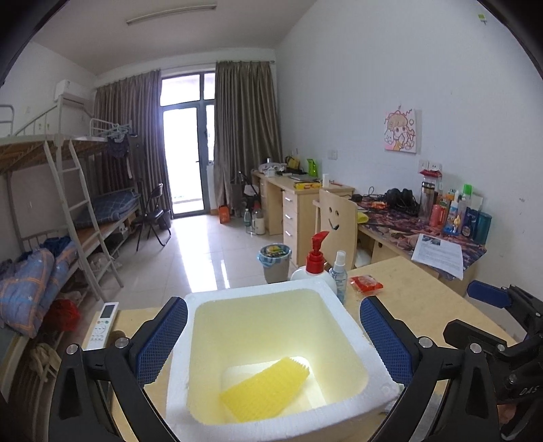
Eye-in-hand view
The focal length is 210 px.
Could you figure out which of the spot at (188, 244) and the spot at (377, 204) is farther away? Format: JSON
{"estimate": "spot at (188, 244)"}
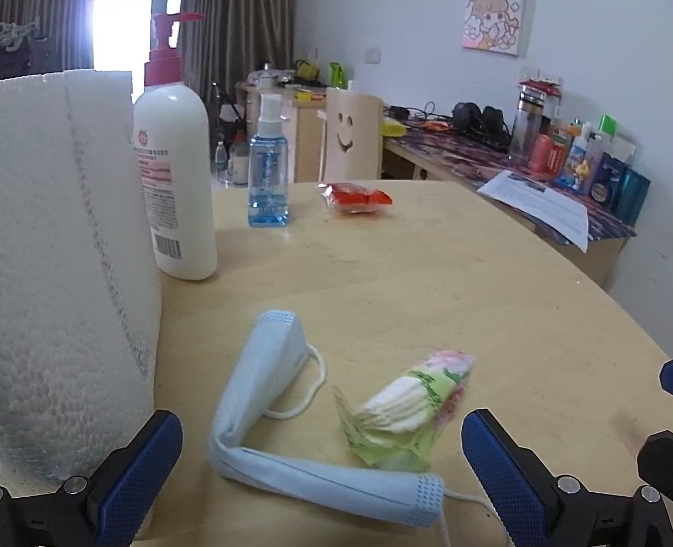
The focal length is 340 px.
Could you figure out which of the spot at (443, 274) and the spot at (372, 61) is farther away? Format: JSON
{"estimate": "spot at (372, 61)"}
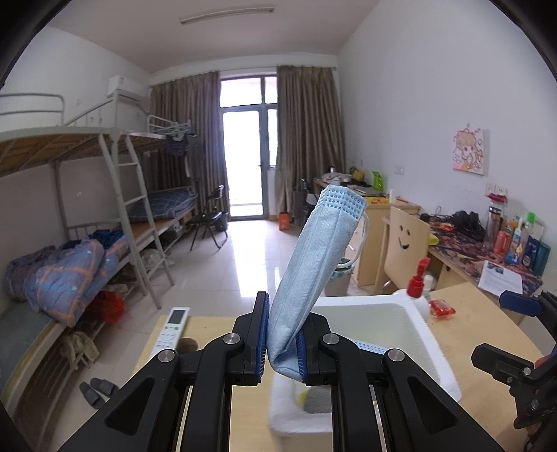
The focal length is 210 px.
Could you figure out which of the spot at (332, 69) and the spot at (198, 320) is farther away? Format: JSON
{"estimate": "spot at (332, 69)"}
